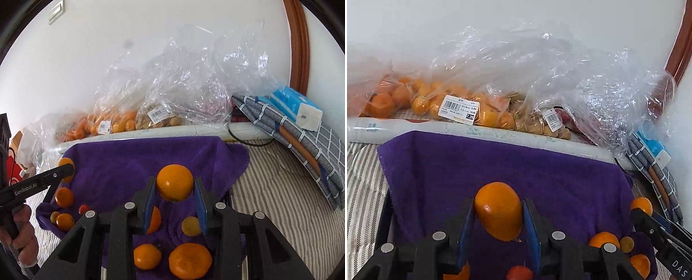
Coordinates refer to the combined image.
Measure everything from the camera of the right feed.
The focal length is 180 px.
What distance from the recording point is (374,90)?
6.69 inches

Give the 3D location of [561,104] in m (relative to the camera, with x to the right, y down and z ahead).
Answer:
(0.072, -0.062, 0.292)

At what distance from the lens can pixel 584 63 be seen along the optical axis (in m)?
0.297

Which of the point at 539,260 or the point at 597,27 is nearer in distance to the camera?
the point at 539,260

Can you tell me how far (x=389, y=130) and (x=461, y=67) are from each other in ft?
0.517

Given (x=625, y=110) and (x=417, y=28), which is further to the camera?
(x=625, y=110)

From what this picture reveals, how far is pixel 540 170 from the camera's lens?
0.227 m

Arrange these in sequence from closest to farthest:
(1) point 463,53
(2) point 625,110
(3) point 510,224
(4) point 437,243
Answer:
1. (4) point 437,243
2. (3) point 510,224
3. (1) point 463,53
4. (2) point 625,110

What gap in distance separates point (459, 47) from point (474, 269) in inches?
11.99

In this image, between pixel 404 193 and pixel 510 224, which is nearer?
pixel 510 224

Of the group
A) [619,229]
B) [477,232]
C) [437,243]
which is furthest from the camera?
[619,229]

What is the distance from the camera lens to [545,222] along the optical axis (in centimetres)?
8.8

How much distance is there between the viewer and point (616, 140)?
0.973 feet

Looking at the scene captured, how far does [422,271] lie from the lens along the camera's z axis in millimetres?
44

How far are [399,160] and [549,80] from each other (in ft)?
0.884

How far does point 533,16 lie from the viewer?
0.254 meters

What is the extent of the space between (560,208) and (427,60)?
30.6 cm

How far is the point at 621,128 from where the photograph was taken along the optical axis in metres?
0.294

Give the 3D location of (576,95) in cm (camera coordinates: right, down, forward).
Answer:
(10.9, -8.6, 31.2)

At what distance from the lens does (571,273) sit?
51 mm

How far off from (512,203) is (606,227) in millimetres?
179

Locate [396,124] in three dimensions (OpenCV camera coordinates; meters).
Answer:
(-0.144, -0.022, 0.170)

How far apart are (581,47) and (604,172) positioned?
22.9 cm
